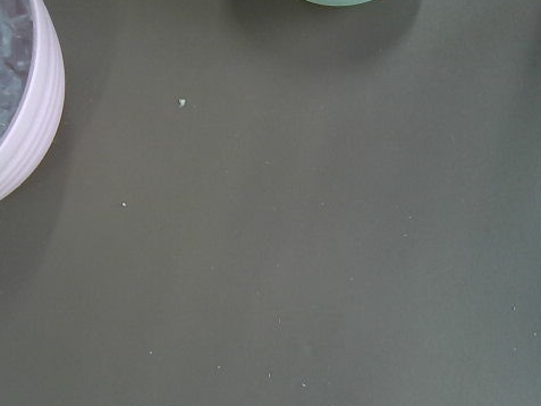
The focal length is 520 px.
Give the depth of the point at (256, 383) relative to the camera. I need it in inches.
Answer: 13.0 inches
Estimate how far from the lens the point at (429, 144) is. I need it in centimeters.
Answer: 34.8 centimeters
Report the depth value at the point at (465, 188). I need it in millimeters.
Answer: 340 millimeters
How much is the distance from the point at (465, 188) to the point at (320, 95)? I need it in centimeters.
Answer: 11.3 centimeters
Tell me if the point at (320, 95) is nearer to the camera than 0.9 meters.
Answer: yes
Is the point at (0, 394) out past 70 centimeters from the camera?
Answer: no
